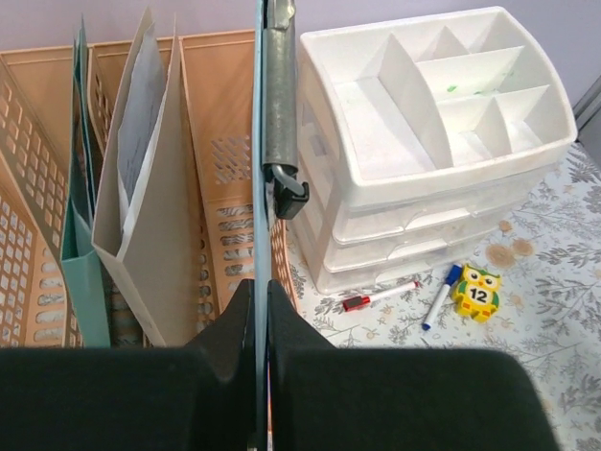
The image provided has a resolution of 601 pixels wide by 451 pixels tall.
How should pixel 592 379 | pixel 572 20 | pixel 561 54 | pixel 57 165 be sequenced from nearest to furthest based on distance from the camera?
1. pixel 57 165
2. pixel 592 379
3. pixel 572 20
4. pixel 561 54

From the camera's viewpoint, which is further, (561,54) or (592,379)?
(561,54)

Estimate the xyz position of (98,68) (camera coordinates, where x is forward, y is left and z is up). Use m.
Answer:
(0.371, 0.189, 0.147)

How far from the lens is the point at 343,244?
43.7 centimetres

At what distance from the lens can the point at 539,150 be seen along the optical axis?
399 millimetres

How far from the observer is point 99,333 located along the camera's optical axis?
293 mm

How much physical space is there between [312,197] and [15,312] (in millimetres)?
374

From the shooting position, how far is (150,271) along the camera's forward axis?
263 millimetres

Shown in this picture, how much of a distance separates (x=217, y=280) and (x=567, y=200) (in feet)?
1.82

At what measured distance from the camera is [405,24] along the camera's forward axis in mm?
432

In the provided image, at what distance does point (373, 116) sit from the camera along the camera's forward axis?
437 mm

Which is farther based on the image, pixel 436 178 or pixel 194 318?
pixel 194 318

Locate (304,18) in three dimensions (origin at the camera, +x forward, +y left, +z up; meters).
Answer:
(0.477, -0.004, 0.238)

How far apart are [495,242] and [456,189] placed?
0.850 ft

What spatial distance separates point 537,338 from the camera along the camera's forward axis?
540 mm

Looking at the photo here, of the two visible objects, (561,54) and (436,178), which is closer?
(436,178)

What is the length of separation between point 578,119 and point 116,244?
0.84m

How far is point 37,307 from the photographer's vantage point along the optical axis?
48.8cm

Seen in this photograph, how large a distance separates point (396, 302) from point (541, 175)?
224 mm

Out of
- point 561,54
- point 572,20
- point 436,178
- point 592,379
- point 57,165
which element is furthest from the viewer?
point 561,54

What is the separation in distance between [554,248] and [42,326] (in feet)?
2.30

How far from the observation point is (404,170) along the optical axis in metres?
0.40

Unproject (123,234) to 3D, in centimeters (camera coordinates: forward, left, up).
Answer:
(23.1, 10.3, -0.5)
